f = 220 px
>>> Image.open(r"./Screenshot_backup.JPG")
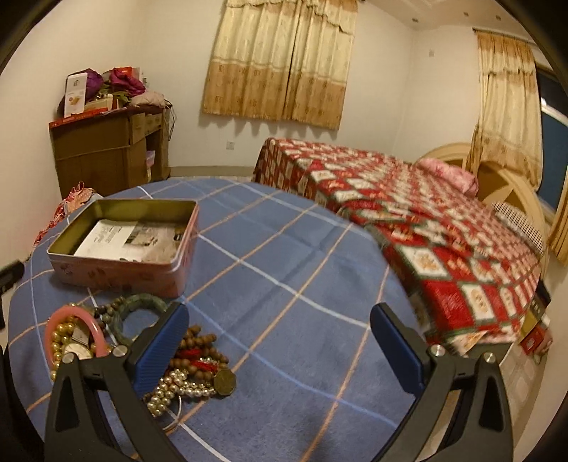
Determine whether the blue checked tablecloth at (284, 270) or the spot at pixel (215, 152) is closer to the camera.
blue checked tablecloth at (284, 270)
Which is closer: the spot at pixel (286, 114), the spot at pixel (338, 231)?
spot at pixel (338, 231)
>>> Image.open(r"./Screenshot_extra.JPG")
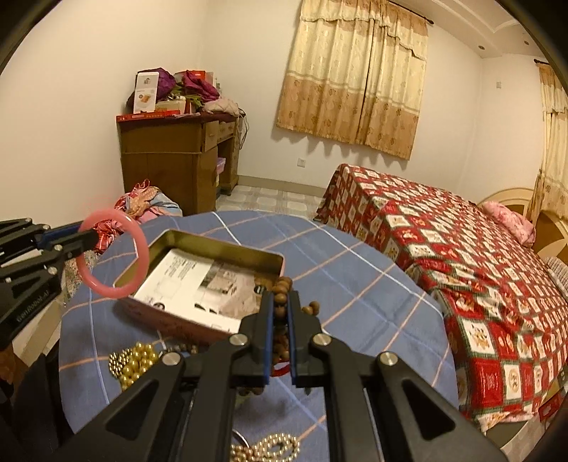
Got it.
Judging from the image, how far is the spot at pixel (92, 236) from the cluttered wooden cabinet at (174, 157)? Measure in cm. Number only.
114.7
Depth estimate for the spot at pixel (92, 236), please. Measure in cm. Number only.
14.2
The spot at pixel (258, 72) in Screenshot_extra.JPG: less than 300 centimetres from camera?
yes
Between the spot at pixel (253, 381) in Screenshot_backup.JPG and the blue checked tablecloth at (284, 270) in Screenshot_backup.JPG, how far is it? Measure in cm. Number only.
15.3
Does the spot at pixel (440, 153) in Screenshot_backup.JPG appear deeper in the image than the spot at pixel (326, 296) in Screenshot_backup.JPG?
yes
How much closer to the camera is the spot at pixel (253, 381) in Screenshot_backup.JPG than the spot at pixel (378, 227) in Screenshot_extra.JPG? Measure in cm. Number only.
60.4
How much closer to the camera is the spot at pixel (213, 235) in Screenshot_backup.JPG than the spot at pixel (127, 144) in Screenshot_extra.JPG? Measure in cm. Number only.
70.4
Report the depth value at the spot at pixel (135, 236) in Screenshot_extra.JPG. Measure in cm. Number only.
15.4
